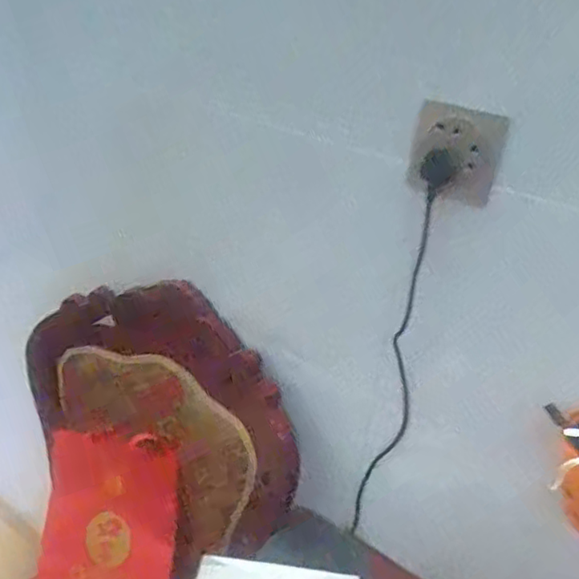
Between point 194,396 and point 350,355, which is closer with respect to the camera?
point 350,355

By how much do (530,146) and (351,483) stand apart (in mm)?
511

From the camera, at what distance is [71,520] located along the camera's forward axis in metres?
0.973

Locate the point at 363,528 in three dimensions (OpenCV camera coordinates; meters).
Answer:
(0.107, 0.345, 0.888)

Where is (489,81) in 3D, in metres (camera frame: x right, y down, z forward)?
(0.209, -0.217, 0.641)

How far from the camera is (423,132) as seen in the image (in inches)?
25.60

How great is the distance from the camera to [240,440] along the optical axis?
914 mm

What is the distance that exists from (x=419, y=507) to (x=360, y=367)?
213mm

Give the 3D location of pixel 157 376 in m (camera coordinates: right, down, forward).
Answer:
(-0.193, 0.127, 0.900)

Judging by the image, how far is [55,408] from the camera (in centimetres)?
87.5

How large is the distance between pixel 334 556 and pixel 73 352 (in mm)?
478

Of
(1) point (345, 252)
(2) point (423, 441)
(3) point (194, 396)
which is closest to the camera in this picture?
(1) point (345, 252)

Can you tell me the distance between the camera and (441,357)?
774 millimetres

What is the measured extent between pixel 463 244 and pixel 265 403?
0.351 metres

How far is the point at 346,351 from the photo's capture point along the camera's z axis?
2.706 feet

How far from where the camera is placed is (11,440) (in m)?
0.752

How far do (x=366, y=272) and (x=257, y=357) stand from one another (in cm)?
18.4

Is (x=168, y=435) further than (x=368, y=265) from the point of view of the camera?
Yes

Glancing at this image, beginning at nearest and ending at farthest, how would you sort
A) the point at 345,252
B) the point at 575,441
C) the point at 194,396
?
the point at 575,441
the point at 345,252
the point at 194,396

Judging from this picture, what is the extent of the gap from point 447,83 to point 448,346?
0.315 metres

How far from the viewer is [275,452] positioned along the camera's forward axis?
887 millimetres

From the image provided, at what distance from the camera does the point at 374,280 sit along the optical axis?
0.777 metres

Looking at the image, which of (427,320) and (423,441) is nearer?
(427,320)
